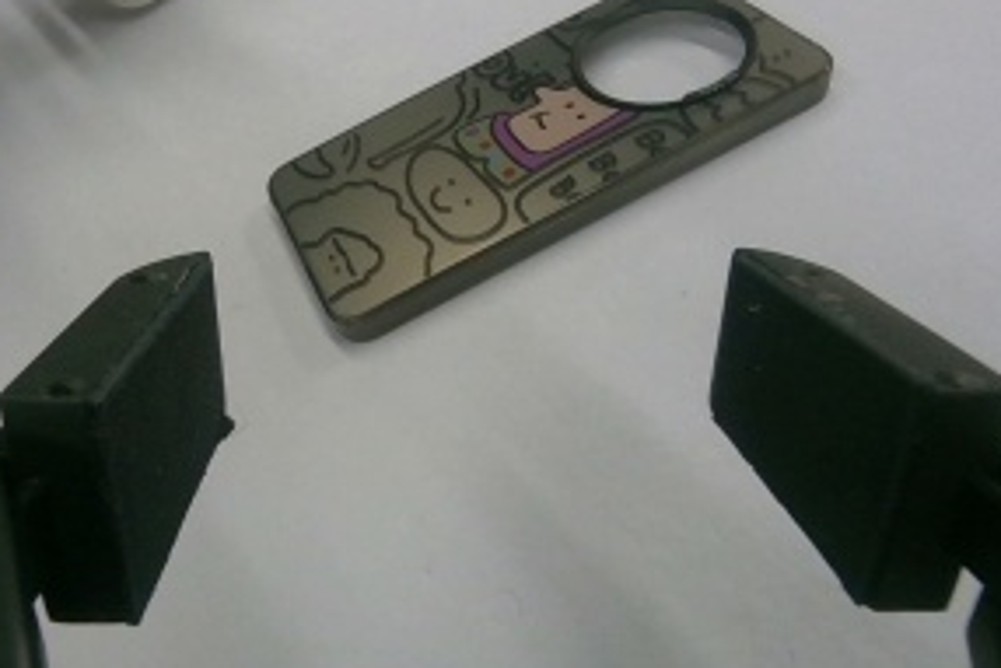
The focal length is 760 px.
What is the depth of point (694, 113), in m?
0.217
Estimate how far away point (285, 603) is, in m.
0.175
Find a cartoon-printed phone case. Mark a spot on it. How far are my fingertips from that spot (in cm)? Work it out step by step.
Where the fingertips would meet: pixel (475, 362), depth ~ 11.2 cm
Cartoon-printed phone case: pixel (512, 152), depth ~ 22.8 cm
Ahead = object depth - fingertip depth = 22.8 - 11.2 = 11.6 cm
Right of the fingertips ~ 2.0 cm
Down from the fingertips ~ -5.6 cm
Distance = sqrt(ahead**2 + right**2 + down**2) = sqrt(11.6**2 + 2.0**2 + (-5.6)**2) = 13.0 cm
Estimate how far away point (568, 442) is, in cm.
18.0
